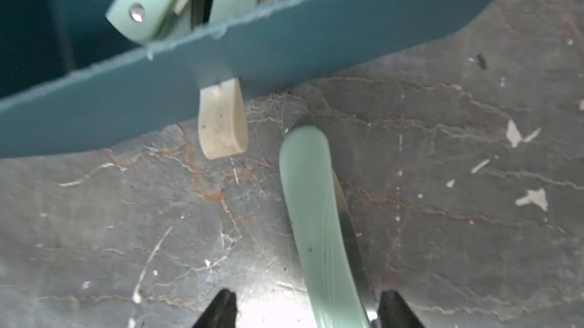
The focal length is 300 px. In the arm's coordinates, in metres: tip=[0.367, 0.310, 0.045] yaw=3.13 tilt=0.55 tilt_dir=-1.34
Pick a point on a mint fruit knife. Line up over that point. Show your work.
Mint fruit knife: at (323, 235)
Going straight down, the gripper lands at: (323, 271)
Gap right in the image ≈ 0.001 m
Gap up in the image ≈ 0.014 m
Image right, in the arm's axes = (cos(yaw), sin(yaw)) = (cos(3.13), sin(3.13)) = (-1.000, 0.012)
Image up, in the arm's axes = (-sin(yaw), cos(yaw)) = (-0.012, -1.000)
Move = gap right × image right + gap up × image up = 0.001 × (-1.000, 0.012) + 0.014 × (-0.012, -1.000) = (-0.001, -0.014) m
Target = tip + move = (0.367, 0.310) + (-0.001, -0.014) = (0.366, 0.296) m
Length of the move = √((-0.001)² + (-0.014)²) = 0.014 m
Lined up before moving (within 0.02 m)? 0.014 < 0.02, so yes
